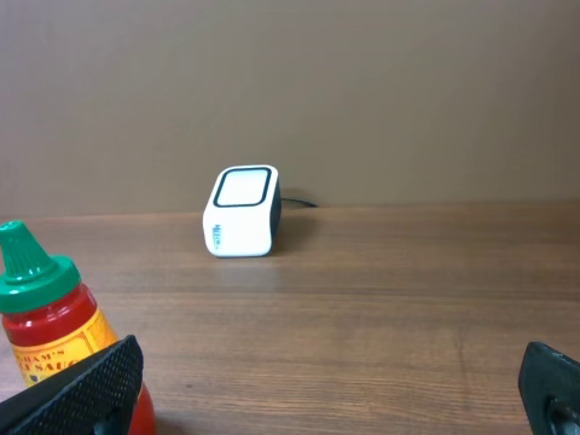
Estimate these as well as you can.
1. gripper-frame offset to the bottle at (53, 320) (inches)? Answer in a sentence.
Measured from the fingertips in gripper coordinates, the bottle at (53, 320) lies 5.9 in to the left, 2.6 in down and 3.7 in forward.
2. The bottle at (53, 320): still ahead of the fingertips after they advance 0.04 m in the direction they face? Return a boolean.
True
